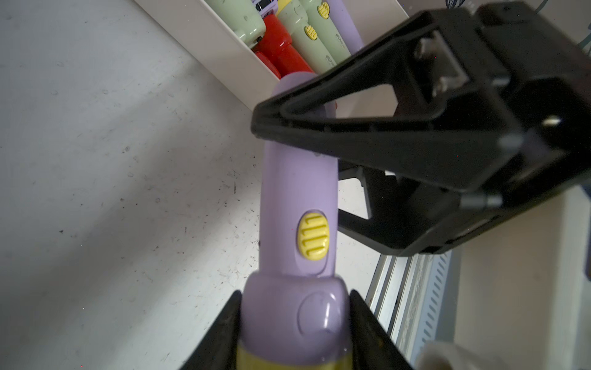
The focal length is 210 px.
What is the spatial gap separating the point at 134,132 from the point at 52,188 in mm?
66

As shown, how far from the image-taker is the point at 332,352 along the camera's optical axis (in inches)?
2.72

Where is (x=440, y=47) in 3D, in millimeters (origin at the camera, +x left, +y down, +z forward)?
(-50, -42, 70)

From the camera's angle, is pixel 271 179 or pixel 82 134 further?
pixel 82 134

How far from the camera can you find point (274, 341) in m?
0.067

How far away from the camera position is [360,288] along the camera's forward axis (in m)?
0.261

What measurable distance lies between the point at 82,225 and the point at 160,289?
0.073 m

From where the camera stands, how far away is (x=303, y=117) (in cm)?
7.7

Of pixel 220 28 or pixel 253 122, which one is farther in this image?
pixel 220 28

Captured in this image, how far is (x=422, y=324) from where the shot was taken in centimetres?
29.1

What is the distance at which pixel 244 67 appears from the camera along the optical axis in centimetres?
18.1

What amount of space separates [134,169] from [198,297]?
117 mm

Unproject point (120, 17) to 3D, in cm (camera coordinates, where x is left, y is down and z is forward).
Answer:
(16.5, -14.5, 19.6)

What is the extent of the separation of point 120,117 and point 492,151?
24.3 centimetres

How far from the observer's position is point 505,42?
0.214ft

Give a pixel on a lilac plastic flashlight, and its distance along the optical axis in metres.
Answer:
[297,198], 0.080 metres

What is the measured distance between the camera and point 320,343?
6.8 centimetres
